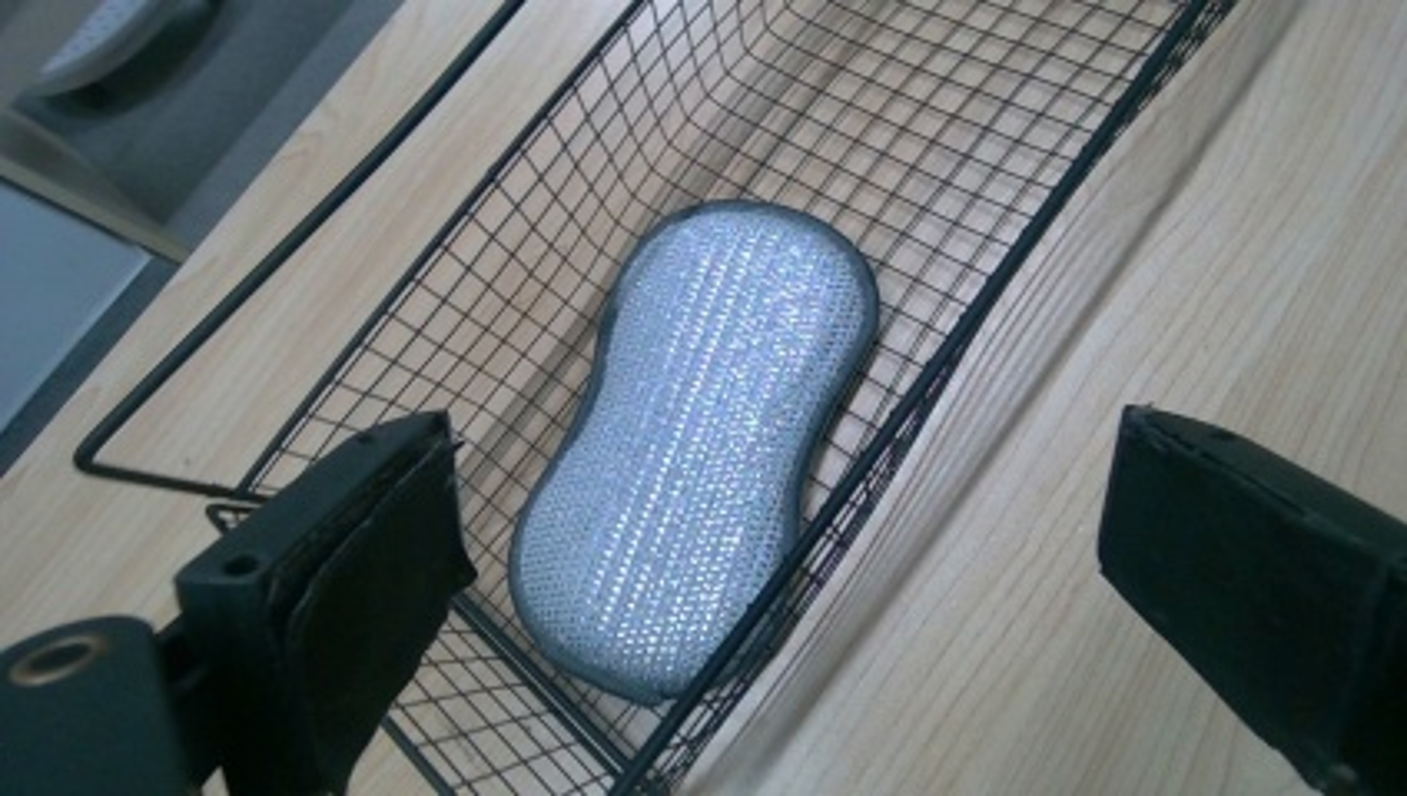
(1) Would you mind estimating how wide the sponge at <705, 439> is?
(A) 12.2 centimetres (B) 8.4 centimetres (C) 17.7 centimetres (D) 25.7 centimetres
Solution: B
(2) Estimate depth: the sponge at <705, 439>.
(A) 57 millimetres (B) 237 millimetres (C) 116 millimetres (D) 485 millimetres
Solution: B
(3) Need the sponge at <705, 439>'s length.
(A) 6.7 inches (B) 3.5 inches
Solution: A
